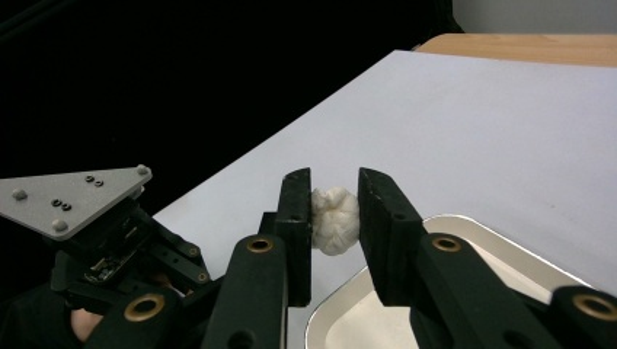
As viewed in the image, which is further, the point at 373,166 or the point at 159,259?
the point at 373,166

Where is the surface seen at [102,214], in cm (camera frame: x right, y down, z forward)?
(-11.6, 2.2, 17.8)

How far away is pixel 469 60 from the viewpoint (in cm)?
41.7

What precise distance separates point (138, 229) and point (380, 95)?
14.41 inches

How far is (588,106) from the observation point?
0.27 meters

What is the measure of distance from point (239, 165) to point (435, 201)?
31.2cm

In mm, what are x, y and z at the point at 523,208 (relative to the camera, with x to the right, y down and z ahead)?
(159, 25, 230)

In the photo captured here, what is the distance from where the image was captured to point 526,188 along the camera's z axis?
0.24 metres

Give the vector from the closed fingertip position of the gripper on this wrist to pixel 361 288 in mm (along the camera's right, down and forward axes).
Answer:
(31, 75, 118)

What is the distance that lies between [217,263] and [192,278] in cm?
13.8

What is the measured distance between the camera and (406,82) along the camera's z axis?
451 millimetres

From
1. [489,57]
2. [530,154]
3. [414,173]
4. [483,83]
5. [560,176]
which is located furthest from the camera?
[489,57]

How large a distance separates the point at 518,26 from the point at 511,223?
0.99m

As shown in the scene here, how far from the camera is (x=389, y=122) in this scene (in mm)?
394

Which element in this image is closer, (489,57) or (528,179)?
(528,179)

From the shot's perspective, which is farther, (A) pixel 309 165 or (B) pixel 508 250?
(A) pixel 309 165

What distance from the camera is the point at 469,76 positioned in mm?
388

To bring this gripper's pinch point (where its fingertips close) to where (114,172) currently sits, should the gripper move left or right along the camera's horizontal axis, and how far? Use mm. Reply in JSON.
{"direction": "left", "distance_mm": 119}

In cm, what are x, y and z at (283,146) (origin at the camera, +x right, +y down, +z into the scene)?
(-3.6, -4.4, 47.6)

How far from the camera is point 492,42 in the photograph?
452 mm

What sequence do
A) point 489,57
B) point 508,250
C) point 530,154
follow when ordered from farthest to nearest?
point 489,57
point 530,154
point 508,250

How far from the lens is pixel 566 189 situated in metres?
0.23

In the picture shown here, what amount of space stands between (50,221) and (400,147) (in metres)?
0.31

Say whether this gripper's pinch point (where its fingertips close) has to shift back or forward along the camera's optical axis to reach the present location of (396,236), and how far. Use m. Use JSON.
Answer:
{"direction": "back", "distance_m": 0.039}

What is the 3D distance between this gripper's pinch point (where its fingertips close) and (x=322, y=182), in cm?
25.2

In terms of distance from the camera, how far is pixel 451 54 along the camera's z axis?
472mm

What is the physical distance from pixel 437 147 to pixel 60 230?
0.31 metres
